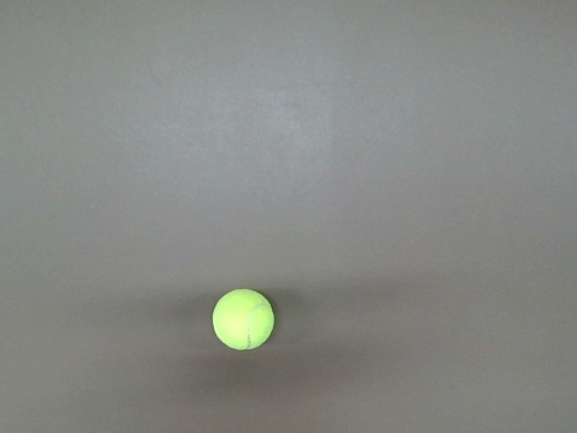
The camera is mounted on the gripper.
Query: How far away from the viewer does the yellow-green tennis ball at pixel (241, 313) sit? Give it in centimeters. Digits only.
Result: 47.1
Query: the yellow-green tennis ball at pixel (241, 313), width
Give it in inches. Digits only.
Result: 2.4
